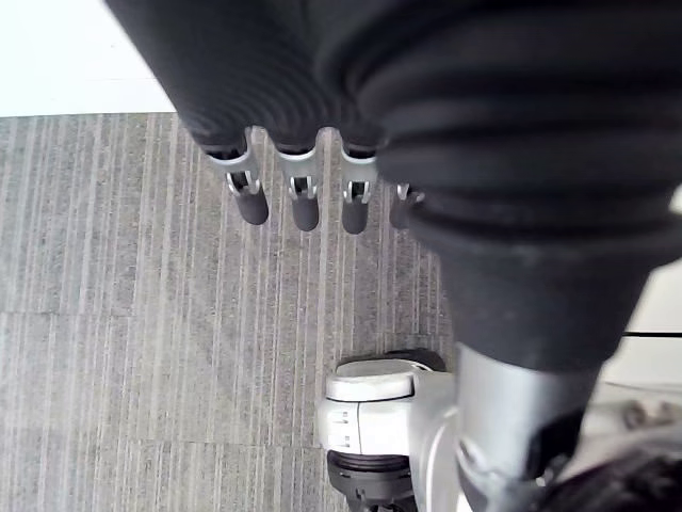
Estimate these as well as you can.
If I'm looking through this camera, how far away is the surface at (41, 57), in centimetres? Its depth is about 51.0 centimetres.
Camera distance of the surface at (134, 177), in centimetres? 64.9 centimetres or so.
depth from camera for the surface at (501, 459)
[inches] Close to 4.0 inches.
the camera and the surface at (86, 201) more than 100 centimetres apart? No
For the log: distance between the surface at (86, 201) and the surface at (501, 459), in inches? Approximately 32.0 inches.
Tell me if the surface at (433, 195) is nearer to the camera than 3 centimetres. No
